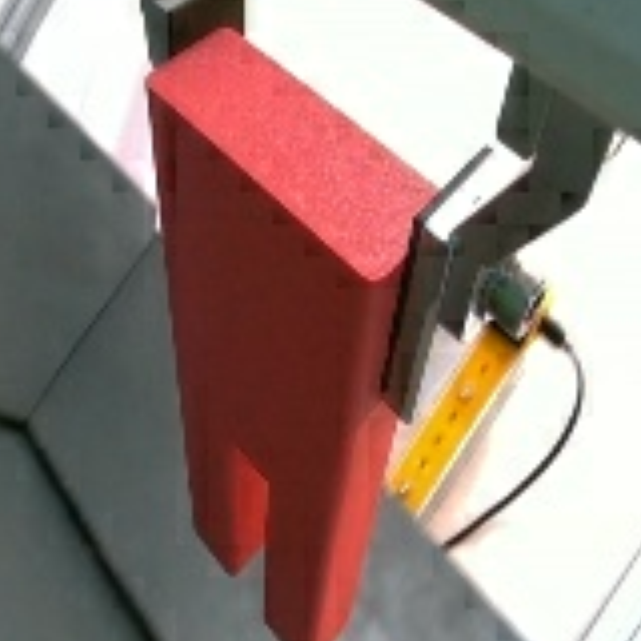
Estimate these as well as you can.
farther from camera: the spot at [62, 454] than the spot at [306, 130]? (yes/no) yes
Work out which of the spot at [310, 570] and the spot at [514, 562] is closer to the camera. the spot at [310, 570]
The spot at [310, 578] or the spot at [118, 2]: which one is farther away from the camera? the spot at [118, 2]
the depth at the spot at [546, 130]? 10.1 centimeters
Could you tell me how far apart the spot at [306, 130] and the spot at [310, 578] really are? 10.2 centimeters
